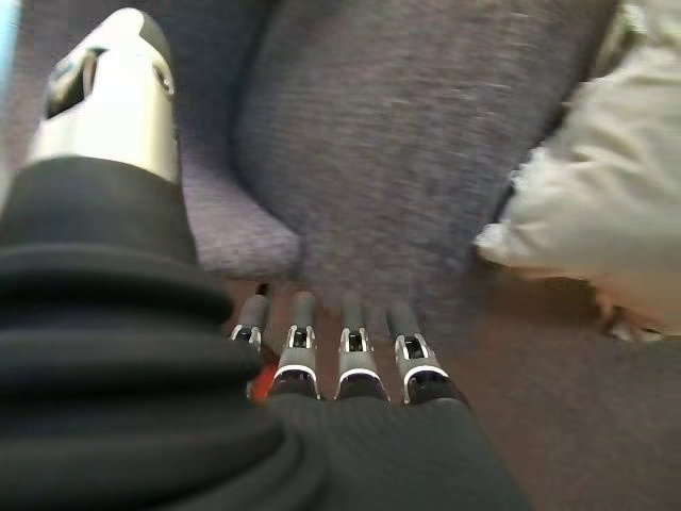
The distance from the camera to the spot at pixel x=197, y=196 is 41.5cm.
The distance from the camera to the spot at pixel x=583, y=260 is 32.1cm.
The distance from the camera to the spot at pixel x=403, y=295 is 33.2cm.
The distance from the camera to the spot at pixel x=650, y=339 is 44.7cm.
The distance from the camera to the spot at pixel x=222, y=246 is 39.4cm.
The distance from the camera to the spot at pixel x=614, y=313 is 47.7cm.
